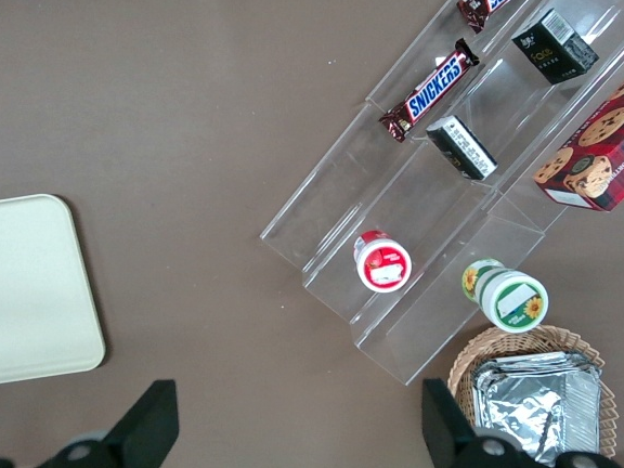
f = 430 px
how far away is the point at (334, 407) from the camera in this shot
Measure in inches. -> about 25.9 inches
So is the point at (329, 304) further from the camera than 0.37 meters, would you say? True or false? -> true
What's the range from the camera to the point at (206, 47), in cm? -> about 56.8 centimeters
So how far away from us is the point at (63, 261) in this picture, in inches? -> about 24.4 inches
